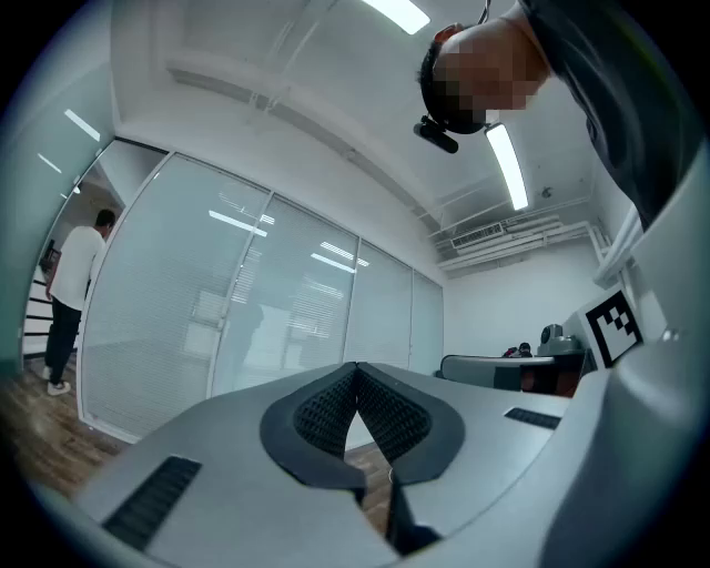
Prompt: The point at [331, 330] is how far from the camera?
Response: About 149.5 cm.

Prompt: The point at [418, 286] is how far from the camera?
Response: About 255.2 cm.

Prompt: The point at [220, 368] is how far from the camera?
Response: About 89.0 cm.

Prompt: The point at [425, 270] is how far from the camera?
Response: About 276.9 cm.

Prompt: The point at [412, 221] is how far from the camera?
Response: About 285.7 cm.

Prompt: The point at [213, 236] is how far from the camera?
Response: About 101.6 cm.

